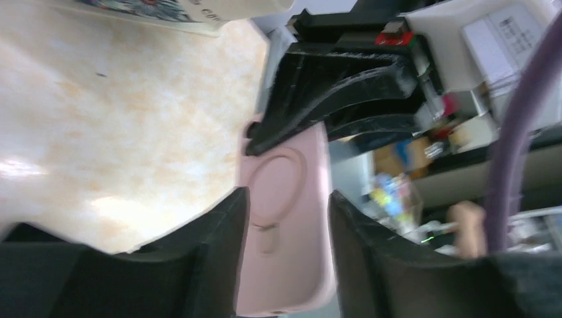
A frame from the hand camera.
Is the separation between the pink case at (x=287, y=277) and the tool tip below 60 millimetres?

Yep

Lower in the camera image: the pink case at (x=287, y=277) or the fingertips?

The pink case at (x=287, y=277)

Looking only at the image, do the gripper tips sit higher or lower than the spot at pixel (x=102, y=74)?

Lower

